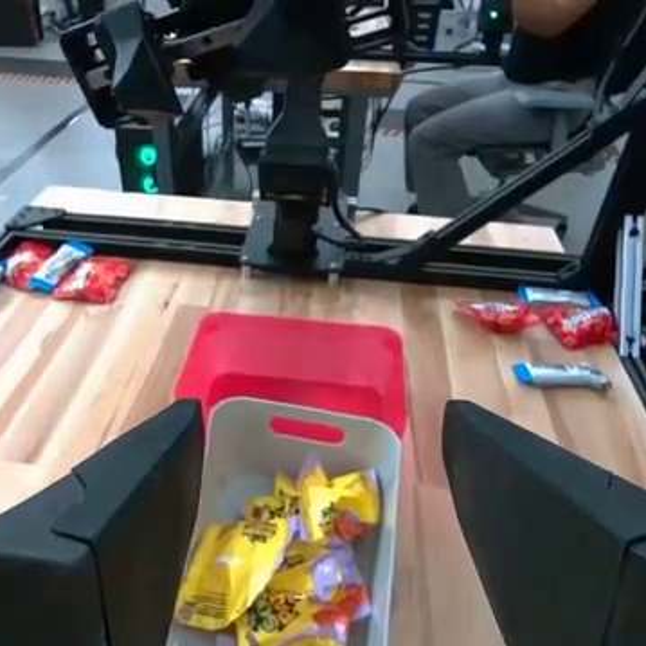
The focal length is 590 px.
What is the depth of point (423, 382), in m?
0.575
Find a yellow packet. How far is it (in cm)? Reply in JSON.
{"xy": [240, 551], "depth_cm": 39.1}
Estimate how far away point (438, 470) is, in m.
0.489
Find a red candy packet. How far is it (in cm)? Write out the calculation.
Location: (502, 317)
Edges: (466, 317), (536, 319)
Size in pixels = √((536 - 466)² + (319 - 317)²) = 70 px
Actual size ≈ 7.6 cm
Depth = focal length × actual size / size in pixels = 590 × 7.6 / 70 = 64.1 cm
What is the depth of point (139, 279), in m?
0.710
